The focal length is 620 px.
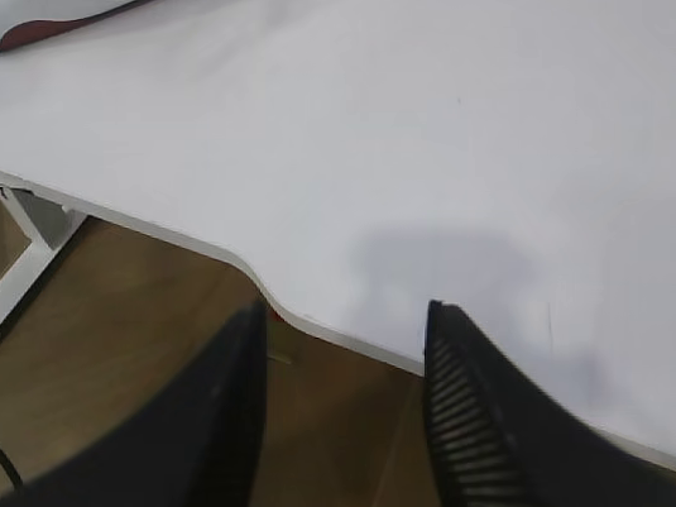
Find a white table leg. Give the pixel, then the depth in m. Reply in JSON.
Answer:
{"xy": [12, 285], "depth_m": 1.240}

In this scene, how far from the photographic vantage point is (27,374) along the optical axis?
1.170 metres

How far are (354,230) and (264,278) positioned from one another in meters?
0.062

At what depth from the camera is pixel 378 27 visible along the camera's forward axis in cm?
48.1

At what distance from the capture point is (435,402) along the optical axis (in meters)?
0.112

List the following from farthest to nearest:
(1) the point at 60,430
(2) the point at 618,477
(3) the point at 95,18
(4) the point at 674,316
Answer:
(1) the point at 60,430 → (3) the point at 95,18 → (4) the point at 674,316 → (2) the point at 618,477

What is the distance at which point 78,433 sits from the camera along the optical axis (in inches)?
43.72

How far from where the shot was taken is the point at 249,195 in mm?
392

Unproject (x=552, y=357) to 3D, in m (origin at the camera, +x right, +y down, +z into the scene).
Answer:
(0.115, 0.055, 0.334)

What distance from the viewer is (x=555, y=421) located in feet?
0.263

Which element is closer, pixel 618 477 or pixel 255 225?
pixel 618 477

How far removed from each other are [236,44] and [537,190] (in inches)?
9.81

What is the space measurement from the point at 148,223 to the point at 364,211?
0.435 feet

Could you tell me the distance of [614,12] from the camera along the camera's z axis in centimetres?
49.2

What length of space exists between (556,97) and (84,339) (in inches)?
40.93

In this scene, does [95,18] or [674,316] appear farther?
[95,18]

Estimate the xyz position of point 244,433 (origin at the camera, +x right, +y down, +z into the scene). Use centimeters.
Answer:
(-1.5, 2.8, 10.0)

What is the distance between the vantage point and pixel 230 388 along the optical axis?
0.293 feet
